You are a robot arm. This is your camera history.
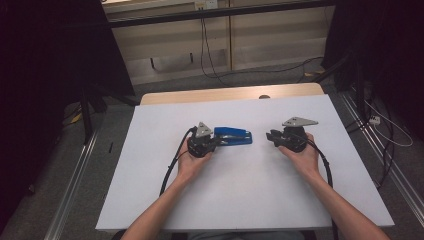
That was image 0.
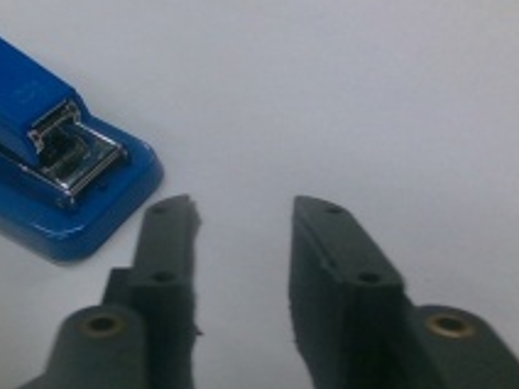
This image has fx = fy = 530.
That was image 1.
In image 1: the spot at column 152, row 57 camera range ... 22.8 centimetres.
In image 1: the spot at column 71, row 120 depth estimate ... 15.6 centimetres.
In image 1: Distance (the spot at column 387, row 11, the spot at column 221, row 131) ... 10.7 centimetres.
